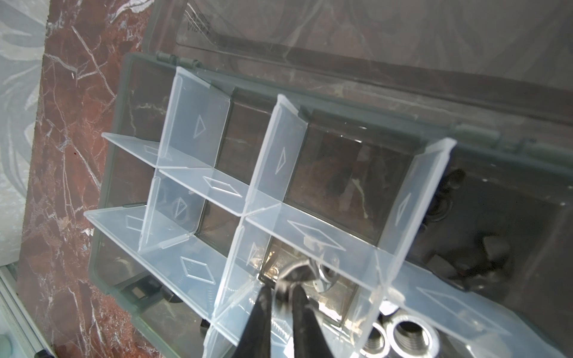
<question>wrist camera: gripper needs up or down to point at the marble seen at <94, 30>? Answer in a sentence.</question>
<answer>Go up to aim at the marble seen at <94, 30>.</answer>
<question>how far is the marble seen at <94, 30> in front of gripper along the direction its pointing
Tell me briefly.</question>
<answer>25.8 cm or so.</answer>
<question>how far left or right do the fingers have to go to be in line with the marble seen at <94, 30>
Tell me briefly.</question>
<answer>Estimate: 23.6 cm to the left.</answer>
